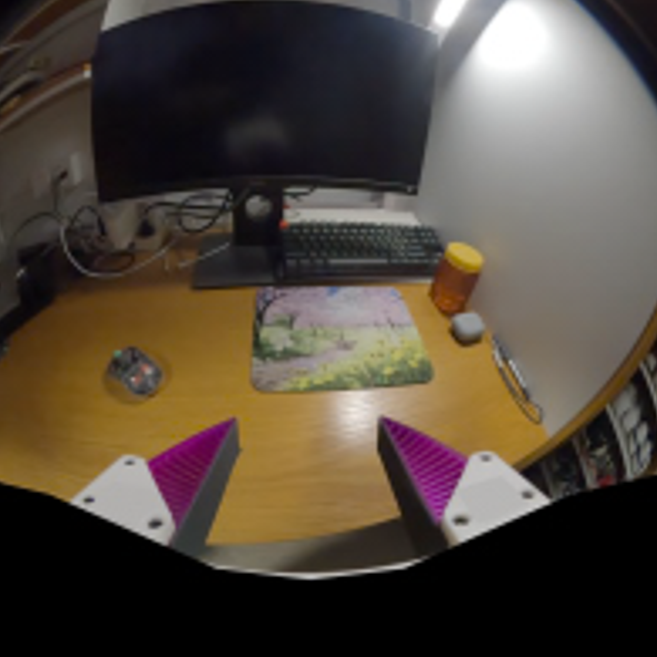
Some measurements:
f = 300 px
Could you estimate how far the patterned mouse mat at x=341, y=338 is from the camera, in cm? 45.4 centimeters
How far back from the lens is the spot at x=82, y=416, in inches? 11.1 inches
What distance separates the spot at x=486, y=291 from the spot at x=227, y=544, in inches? 22.5 inches
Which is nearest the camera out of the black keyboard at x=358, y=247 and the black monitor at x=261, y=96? the black monitor
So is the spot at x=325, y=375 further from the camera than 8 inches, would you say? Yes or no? yes
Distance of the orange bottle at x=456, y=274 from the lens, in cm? 48.4 centimeters
